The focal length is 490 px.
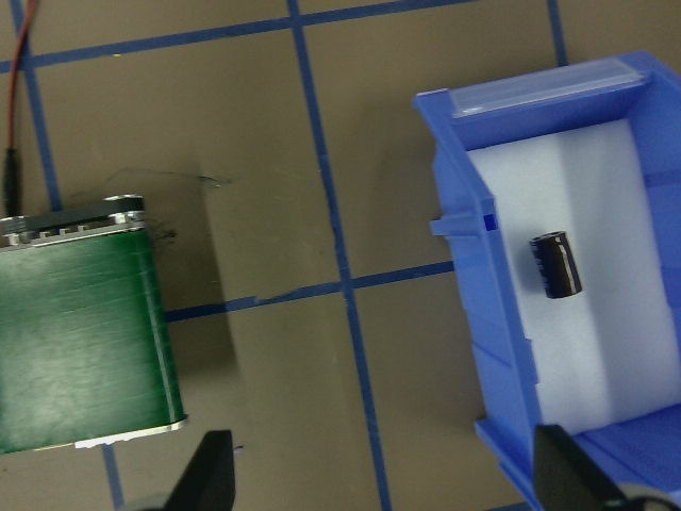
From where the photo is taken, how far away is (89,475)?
44.3 centimetres

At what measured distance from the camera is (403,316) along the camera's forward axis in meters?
0.46

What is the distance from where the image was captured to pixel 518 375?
1.079 feet

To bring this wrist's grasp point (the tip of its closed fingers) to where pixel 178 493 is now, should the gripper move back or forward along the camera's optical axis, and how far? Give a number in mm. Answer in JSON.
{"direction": "back", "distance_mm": 49}

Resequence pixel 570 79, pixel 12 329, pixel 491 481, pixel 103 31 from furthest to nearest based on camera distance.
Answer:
pixel 491 481, pixel 103 31, pixel 570 79, pixel 12 329

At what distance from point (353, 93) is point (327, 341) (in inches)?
8.99

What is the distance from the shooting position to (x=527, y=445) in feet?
1.18

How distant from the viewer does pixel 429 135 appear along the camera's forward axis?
0.45 meters

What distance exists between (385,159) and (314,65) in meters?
0.11

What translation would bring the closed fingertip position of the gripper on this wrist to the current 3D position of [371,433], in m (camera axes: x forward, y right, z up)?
(0.300, 0.012, -0.110)

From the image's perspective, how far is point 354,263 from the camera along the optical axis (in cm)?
45.3

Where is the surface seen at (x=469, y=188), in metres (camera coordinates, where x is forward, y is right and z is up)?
(0.329, 0.082, 0.042)

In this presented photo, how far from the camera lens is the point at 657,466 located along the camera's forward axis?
1.214 feet

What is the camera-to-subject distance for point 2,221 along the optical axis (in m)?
0.39

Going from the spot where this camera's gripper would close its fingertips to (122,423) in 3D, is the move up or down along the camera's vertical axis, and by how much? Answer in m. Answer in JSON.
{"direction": "down", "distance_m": 0.070}

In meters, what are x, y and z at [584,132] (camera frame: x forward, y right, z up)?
(0.436, 0.211, 0.107)

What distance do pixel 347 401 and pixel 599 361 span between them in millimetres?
231

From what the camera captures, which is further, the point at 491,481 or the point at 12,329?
the point at 491,481

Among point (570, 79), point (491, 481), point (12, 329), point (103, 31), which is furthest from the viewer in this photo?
point (491, 481)

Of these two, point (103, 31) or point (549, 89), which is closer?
point (549, 89)

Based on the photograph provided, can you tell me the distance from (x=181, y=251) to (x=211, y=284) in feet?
0.13

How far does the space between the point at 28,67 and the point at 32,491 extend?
0.38 m

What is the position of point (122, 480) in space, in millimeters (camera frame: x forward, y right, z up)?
(445, -204, -207)

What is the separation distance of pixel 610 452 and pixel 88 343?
425mm

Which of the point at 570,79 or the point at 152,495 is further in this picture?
the point at 152,495

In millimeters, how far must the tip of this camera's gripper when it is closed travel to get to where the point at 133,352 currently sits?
277

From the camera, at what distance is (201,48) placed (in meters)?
0.44
